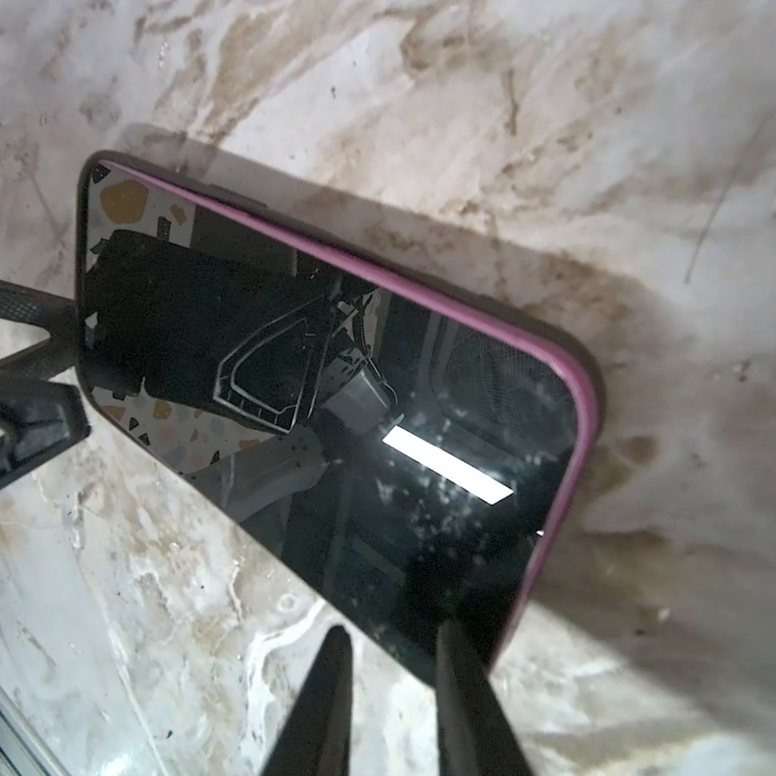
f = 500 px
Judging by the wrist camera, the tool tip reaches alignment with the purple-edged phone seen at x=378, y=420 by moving up.
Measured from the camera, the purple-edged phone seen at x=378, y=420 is 0.10 meters away.
